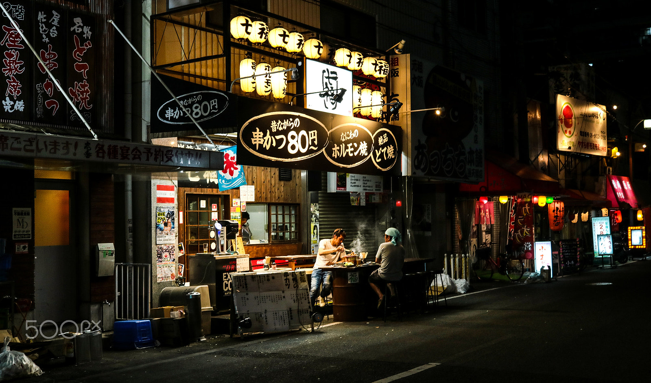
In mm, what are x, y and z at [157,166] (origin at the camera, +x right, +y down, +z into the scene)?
(-2792, -419, 10531)

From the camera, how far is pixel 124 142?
32.1ft

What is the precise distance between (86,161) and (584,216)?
2985cm

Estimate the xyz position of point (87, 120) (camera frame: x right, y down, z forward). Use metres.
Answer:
(-4.50, -1.34, 11.98)

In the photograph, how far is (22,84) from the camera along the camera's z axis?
11109 mm

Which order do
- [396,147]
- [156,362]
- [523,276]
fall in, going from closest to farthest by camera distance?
[156,362]
[396,147]
[523,276]

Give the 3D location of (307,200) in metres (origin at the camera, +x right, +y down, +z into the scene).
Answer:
(-0.50, 0.24, 17.88)

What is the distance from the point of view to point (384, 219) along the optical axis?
2078cm

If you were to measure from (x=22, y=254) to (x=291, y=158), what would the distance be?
18.5 feet

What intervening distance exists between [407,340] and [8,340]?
6.26 metres

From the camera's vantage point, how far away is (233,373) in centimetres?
872

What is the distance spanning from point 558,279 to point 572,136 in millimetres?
10522

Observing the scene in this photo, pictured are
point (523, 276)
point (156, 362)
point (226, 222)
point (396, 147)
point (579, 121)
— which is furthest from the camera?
point (579, 121)

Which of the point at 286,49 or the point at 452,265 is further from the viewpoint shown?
the point at 452,265

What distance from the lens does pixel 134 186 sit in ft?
42.8

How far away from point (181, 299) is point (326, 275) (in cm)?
357

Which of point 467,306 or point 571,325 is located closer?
point 571,325

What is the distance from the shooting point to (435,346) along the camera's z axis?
1027cm

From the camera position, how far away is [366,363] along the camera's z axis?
9070 millimetres

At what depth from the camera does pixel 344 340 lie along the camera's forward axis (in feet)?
36.2

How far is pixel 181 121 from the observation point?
41.2 ft

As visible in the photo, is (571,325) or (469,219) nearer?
(571,325)

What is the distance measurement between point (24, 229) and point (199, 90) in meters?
4.09
